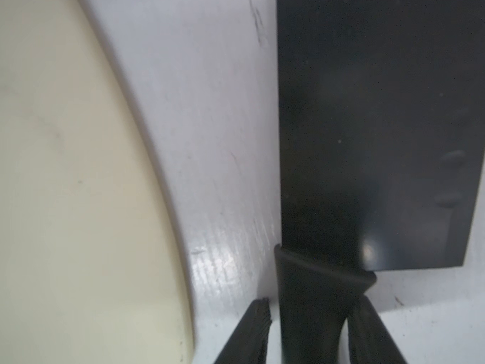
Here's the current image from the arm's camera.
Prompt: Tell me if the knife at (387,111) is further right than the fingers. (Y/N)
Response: Y.

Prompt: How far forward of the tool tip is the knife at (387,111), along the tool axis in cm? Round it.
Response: 1cm.

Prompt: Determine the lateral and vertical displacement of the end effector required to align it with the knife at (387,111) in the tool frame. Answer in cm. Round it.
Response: Right 3cm, then up 7cm.

